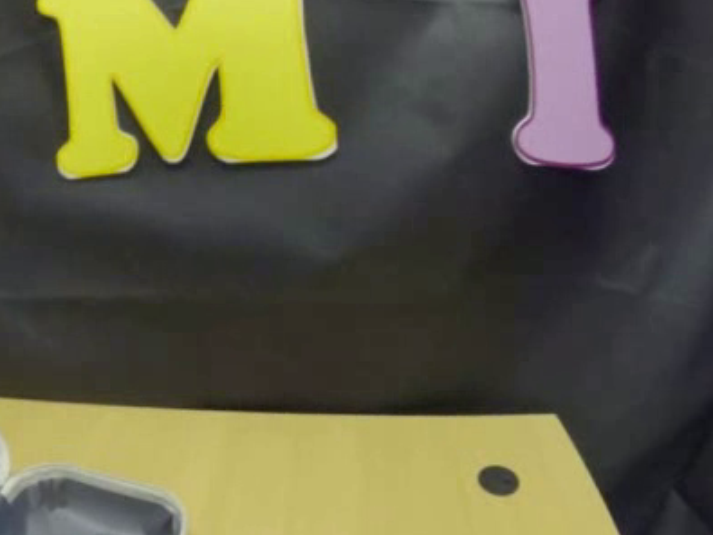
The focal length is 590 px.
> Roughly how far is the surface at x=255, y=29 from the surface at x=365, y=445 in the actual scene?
60.8 cm
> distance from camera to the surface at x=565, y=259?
71.8 cm
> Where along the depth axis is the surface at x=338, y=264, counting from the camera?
71.5 cm
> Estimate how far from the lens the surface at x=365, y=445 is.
70.3 cm
